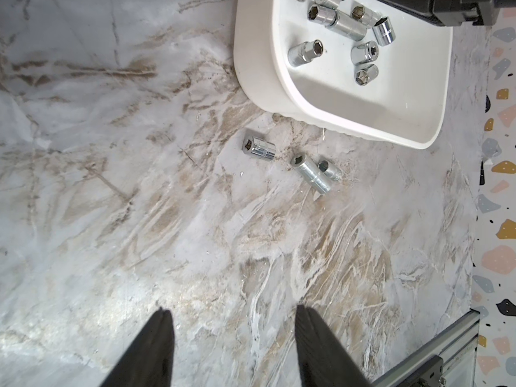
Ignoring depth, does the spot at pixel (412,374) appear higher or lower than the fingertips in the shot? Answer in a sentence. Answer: In the shot, the spot at pixel (412,374) appears lower than the fingertips.
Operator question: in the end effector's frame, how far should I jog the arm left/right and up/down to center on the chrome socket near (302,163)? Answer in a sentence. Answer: Aligning the claw with the chrome socket near (302,163) in the gripper's frame takes 60 millimetres to the right and 25 millimetres down.
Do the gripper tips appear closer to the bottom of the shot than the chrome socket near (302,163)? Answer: Yes.
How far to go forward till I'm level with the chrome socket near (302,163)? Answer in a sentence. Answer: The forward distance from the fingertips along the gripper's axis to the chrome socket near (302,163) is 164 millimetres.
